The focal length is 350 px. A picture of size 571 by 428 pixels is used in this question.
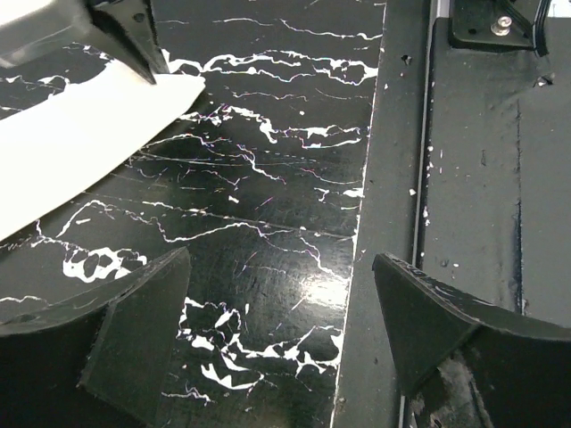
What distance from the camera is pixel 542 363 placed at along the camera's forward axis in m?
0.055

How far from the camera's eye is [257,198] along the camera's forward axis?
25.1 centimetres

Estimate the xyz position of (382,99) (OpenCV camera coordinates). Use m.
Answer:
(0.078, -0.096, 0.283)

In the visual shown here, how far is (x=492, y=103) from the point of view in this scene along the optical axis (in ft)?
0.837

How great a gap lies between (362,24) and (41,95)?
0.283m

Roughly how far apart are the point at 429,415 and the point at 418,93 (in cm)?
25.7

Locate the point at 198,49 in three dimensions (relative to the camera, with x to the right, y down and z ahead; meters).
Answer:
(-0.076, -0.145, 0.299)

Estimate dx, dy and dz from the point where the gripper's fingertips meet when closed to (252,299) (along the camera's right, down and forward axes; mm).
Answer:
(-20, 35, 80)

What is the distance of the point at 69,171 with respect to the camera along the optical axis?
26.6cm

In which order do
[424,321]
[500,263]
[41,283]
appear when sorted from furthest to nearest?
[41,283] > [500,263] > [424,321]

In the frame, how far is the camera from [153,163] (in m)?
0.267

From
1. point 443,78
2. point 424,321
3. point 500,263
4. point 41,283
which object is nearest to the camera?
point 424,321

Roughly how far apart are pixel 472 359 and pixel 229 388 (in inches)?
6.84

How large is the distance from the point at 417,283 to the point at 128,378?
0.088m

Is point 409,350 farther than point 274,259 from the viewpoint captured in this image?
No

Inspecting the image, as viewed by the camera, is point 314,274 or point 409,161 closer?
point 314,274

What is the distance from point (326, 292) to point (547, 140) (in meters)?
0.189

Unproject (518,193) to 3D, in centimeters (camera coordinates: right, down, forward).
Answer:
(15.7, -1.6, 23.2)

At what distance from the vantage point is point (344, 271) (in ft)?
0.752

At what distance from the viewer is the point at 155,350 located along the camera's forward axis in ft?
0.372

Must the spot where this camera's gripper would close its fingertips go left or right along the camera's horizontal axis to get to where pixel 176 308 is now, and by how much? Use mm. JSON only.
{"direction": "left", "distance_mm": 41}

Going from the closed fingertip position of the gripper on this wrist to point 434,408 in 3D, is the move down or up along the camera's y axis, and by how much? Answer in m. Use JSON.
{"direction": "down", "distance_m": 0.033}

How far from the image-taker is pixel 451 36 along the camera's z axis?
0.273m

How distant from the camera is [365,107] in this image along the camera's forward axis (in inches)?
10.52

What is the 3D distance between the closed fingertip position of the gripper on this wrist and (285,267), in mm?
86

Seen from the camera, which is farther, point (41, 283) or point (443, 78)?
point (443, 78)

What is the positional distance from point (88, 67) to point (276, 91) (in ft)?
0.559
